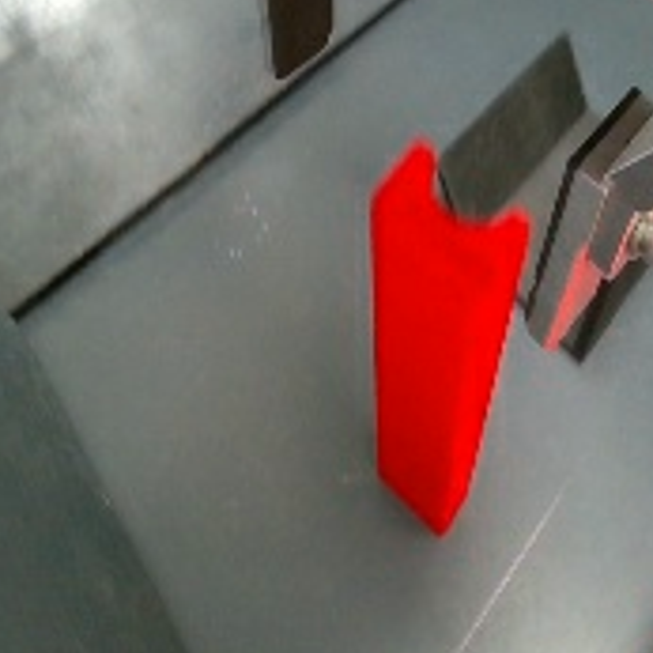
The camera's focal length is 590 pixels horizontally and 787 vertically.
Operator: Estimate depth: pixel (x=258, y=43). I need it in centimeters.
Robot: 38 cm.
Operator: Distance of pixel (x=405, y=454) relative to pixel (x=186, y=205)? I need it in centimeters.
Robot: 19 cm.
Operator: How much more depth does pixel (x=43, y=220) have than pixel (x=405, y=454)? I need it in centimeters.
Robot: 9 cm.
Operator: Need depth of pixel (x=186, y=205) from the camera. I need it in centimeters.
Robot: 36 cm.
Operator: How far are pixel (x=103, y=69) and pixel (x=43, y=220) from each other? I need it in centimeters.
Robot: 7 cm.
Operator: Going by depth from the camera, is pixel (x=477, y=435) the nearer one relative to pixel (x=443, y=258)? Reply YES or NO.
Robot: NO.
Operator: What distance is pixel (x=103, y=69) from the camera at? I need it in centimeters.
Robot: 34 cm.
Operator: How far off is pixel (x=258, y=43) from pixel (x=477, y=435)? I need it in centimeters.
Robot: 25 cm.
